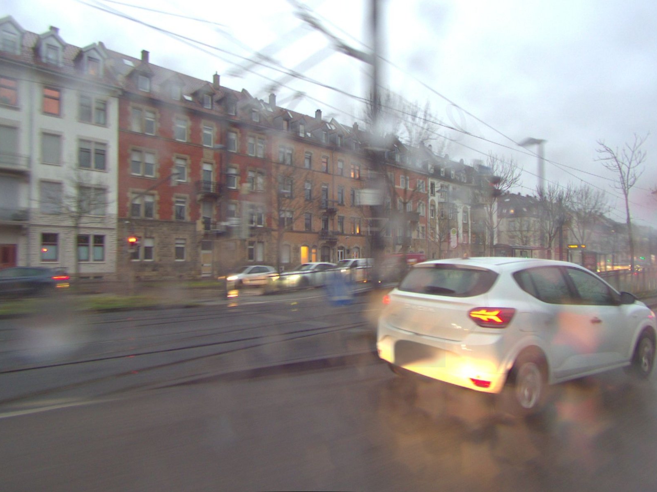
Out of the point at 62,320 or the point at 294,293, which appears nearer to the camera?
the point at 294,293

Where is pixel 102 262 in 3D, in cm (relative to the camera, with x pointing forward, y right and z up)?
(3125, -1795, -127)

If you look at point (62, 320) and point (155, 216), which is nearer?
point (62, 320)

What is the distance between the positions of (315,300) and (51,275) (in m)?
17.8

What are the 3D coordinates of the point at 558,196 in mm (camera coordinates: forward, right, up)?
(39191, 21610, 4501)

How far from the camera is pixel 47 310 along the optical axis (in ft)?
34.4

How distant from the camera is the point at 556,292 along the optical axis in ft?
14.7

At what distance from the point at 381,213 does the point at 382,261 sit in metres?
0.78

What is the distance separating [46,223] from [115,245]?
4.99 m

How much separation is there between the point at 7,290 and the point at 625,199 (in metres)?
26.4

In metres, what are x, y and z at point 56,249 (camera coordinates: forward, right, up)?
(29.27, -20.33, -0.27)

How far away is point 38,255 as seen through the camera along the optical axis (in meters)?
28.3

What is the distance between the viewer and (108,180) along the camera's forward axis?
1250 inches

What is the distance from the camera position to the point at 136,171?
3354cm

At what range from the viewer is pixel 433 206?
66.3 meters

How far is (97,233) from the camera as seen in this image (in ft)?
102

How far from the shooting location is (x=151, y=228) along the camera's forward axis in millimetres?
34071

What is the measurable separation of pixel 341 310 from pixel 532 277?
310 cm

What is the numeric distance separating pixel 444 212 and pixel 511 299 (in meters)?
65.2

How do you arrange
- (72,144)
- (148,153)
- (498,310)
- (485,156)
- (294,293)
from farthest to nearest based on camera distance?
(148,153) → (72,144) → (485,156) → (294,293) → (498,310)

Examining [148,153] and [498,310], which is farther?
[148,153]

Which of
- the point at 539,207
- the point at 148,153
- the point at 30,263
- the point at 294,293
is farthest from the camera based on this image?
the point at 148,153

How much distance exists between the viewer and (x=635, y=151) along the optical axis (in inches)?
637
